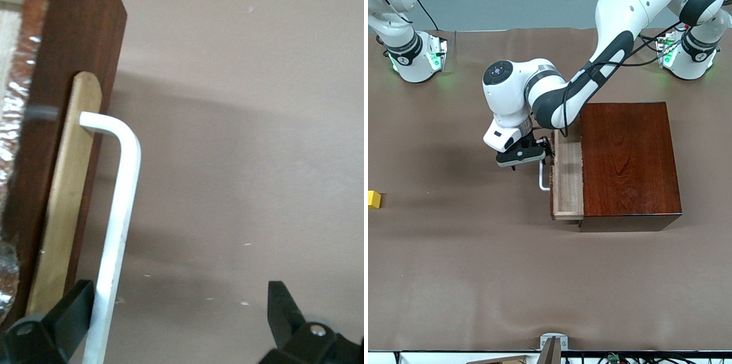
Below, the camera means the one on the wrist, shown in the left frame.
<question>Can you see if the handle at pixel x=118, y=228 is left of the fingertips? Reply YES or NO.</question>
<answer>YES</answer>
